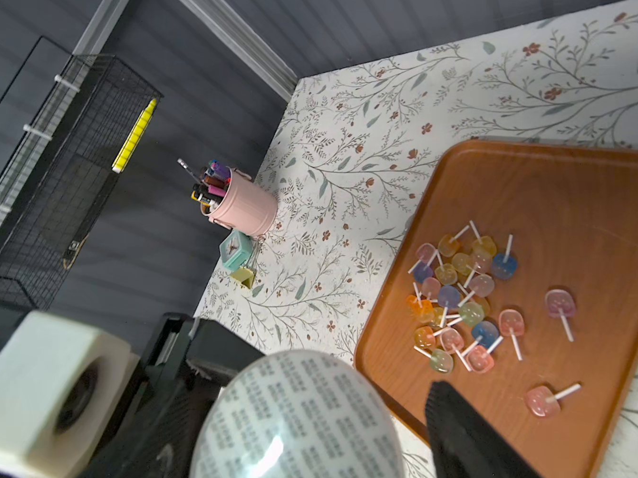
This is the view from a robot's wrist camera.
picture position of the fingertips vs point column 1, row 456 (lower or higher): Higher
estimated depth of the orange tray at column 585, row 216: 29.1 cm
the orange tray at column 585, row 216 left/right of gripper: Right
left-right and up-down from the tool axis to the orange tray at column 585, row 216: Right by 24.8 cm / down by 4.0 cm
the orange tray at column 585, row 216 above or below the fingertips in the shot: Above
